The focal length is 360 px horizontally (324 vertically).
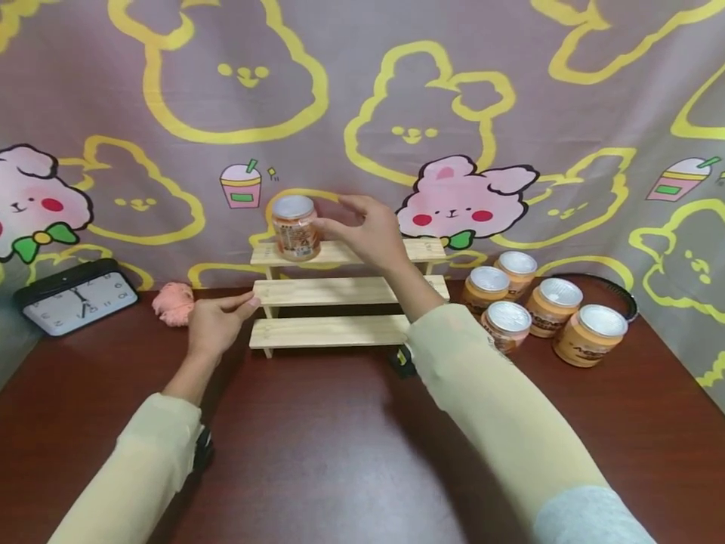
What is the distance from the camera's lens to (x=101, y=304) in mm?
597

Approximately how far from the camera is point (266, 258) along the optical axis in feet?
1.798

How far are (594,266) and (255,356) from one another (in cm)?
62.2

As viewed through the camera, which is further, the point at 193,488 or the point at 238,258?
the point at 238,258

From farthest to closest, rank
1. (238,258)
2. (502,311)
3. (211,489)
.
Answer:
(238,258), (502,311), (211,489)

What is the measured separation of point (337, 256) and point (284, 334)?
15.5cm

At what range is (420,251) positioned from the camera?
0.557m

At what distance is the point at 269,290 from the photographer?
548mm

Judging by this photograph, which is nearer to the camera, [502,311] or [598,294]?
[502,311]

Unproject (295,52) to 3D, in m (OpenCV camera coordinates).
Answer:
(-0.068, -0.245, 0.357)

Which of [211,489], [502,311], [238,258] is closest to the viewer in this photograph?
[211,489]

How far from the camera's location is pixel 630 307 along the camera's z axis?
624 millimetres

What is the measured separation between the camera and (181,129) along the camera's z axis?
418 millimetres

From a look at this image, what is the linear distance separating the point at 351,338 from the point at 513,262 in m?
0.295

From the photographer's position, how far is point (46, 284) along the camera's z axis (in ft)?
1.739

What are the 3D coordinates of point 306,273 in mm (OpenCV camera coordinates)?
(-101, 3, 633)

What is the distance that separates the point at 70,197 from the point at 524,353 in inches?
28.65

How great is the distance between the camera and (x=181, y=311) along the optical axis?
57.5cm

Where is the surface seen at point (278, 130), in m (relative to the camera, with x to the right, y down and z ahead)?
(-0.103, -0.192, 0.433)

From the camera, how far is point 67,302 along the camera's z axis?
55.6 centimetres

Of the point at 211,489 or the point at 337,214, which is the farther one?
the point at 337,214

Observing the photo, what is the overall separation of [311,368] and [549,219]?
1.431ft

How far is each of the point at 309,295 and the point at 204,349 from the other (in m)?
0.178
